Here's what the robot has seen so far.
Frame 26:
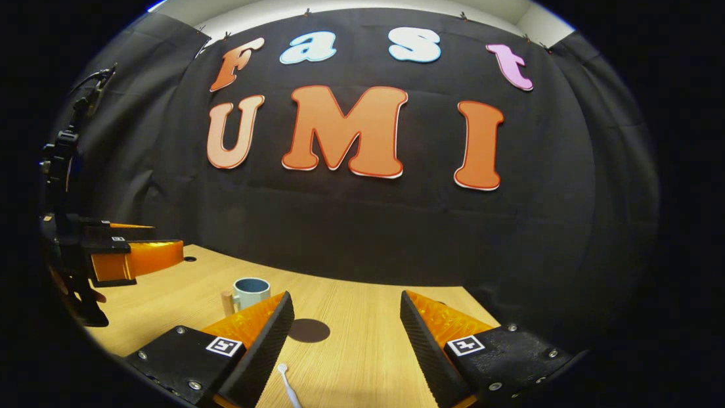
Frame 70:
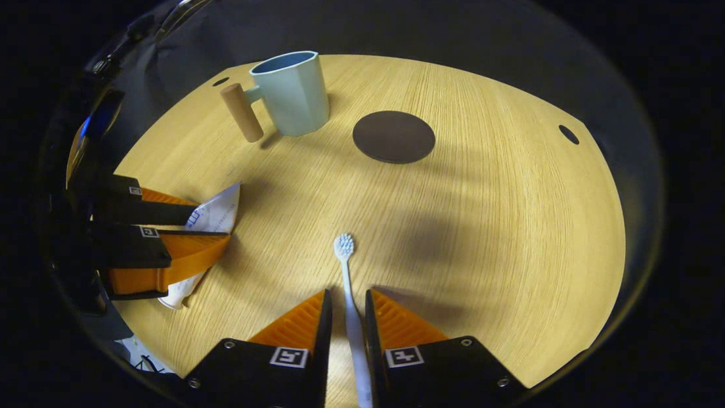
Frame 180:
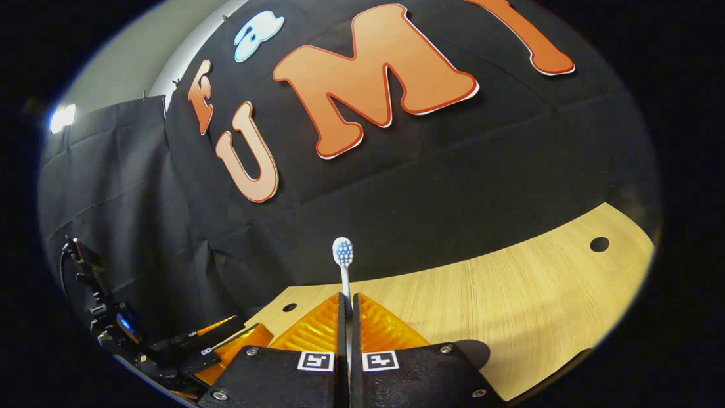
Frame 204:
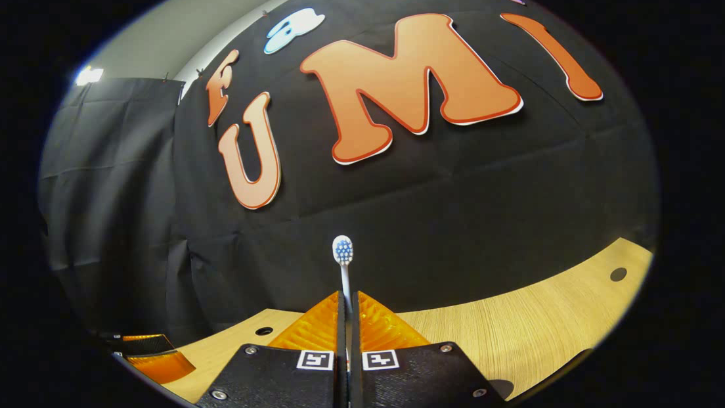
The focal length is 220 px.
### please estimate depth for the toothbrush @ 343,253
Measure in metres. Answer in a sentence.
Seen from the camera, the toothbrush @ 343,253 lies at a depth of 0.142 m.

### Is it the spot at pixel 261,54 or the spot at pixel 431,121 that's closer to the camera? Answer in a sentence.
When the spot at pixel 261,54 and the spot at pixel 431,121 are compared by distance to the camera, the closer is the spot at pixel 431,121.

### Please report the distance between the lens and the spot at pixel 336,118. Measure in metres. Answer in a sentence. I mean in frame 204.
Measured from the camera, the spot at pixel 336,118 is 0.333 m away.

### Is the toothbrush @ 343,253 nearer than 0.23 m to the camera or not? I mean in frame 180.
Yep

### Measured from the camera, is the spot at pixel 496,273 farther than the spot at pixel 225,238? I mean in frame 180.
Nope

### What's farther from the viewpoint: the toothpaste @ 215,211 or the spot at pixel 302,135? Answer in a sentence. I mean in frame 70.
Measured from the camera, the farther of the toothpaste @ 215,211 and the spot at pixel 302,135 is the spot at pixel 302,135.

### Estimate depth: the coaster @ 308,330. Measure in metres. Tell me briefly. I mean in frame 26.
The coaster @ 308,330 is at a depth of 0.321 m.

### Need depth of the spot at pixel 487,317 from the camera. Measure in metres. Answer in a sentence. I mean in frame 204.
The spot at pixel 487,317 has a depth from the camera of 0.269 m.

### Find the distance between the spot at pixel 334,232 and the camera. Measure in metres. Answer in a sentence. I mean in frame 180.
The distance from the camera to the spot at pixel 334,232 is 0.502 m.

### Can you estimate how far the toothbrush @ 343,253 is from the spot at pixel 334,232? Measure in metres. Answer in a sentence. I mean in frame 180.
Taking depth into account, the spot at pixel 334,232 and the toothbrush @ 343,253 are 0.363 m apart.

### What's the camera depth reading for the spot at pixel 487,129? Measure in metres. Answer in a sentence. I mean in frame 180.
The spot at pixel 487,129 appears at a camera distance of 0.286 m.

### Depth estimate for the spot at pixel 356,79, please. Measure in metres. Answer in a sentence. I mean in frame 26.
The spot at pixel 356,79 appears at a camera distance of 0.504 m.

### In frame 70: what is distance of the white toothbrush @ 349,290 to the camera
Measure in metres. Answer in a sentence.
The estimated depth of the white toothbrush @ 349,290 from the camera is 0.131 m.

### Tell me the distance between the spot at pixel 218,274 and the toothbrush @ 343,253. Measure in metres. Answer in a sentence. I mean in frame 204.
The estimated distance from the toothbrush @ 343,253 to the spot at pixel 218,274 is 0.645 m.

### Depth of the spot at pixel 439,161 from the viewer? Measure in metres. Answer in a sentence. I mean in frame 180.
The spot at pixel 439,161 has a depth from the camera of 0.346 m.

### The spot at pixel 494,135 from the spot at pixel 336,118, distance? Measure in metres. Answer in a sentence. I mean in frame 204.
The actual distance between the spot at pixel 494,135 and the spot at pixel 336,118 is close to 0.259 m.

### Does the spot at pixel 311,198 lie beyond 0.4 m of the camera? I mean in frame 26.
Yep

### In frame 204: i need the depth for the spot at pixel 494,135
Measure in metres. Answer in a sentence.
Along the camera's viewing axis, the spot at pixel 494,135 is 0.250 m out.

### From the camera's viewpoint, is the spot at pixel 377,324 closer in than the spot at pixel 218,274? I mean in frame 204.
Yep

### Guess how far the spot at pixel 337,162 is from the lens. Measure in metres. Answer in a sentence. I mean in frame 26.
The photo places the spot at pixel 337,162 at a depth of 0.542 m.

